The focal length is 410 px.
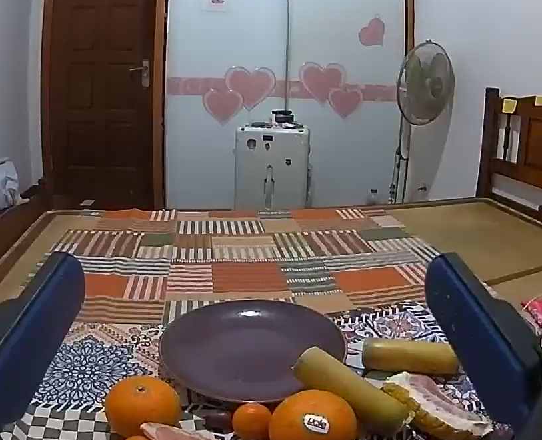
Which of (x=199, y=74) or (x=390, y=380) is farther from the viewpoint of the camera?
(x=199, y=74)

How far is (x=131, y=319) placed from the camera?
0.810 meters

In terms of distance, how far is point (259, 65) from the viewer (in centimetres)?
218.9

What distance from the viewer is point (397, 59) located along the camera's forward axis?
2.315 metres

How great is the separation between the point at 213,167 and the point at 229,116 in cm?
30.7

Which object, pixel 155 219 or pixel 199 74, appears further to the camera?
pixel 199 74

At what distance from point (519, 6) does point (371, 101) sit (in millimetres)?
1124

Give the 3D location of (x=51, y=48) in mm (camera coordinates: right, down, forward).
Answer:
(-1557, -1147, 2402)

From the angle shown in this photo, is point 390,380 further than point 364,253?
No

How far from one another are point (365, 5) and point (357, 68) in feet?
1.302

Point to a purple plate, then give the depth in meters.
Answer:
(249,346), 0.448 meters

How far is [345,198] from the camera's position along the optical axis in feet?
8.221

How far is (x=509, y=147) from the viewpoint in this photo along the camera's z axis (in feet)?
5.223

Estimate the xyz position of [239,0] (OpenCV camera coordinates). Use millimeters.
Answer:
(-176, -1218, 2052)

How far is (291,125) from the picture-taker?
2.026m

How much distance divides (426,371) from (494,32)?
5.861 feet

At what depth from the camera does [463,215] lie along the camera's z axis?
1540 mm

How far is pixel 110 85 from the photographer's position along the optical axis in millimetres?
2565

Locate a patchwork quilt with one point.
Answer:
(255, 263)
